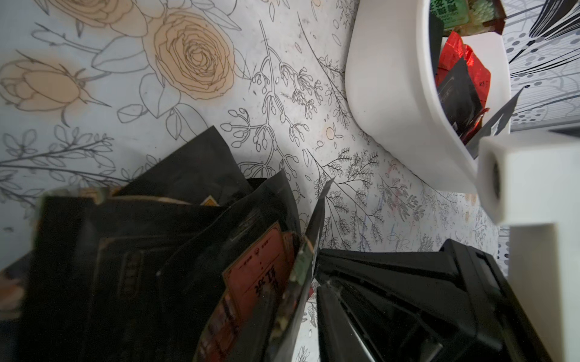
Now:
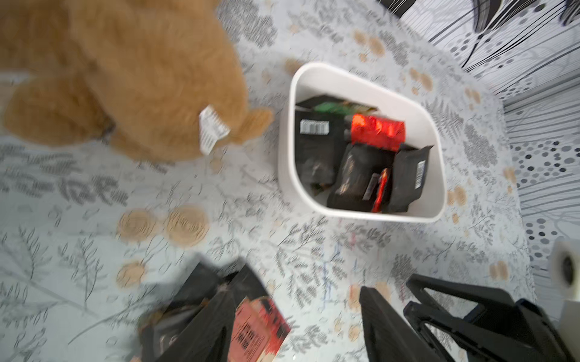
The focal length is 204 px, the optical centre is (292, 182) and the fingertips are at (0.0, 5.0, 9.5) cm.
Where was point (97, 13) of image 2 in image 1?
out of view
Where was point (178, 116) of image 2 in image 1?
out of view
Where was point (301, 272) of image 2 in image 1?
[340, 218]
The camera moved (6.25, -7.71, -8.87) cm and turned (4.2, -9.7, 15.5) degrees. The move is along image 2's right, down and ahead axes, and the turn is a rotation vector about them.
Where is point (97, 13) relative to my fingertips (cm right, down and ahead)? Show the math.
Match in image 1: out of view, so can't triangulate
Depth by eye ~ 9.1 cm
Right of the camera ~ -8.8 cm
Down from the camera ~ -7.1 cm
Offset = (right, down, depth) - fingertips = (-8.8, -7.1, 9.1) - (0.0, 5.0, 9.5) = (-8.8, -12.1, -0.4) cm
Would the fingertips close on that exact spot? no
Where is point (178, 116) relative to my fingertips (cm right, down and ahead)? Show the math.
Match in image 1: out of view, so can't triangulate
Depth by eye ~ 13.0 cm
Right of the camera ~ -7.3 cm
Down from the camera ~ -3.9 cm
Offset = (right, down, depth) - fingertips = (-7.3, -3.9, 13.0) - (0.0, 5.0, 9.5) = (-7.3, -8.9, 3.5) cm
Would the fingertips close on that exact spot? no
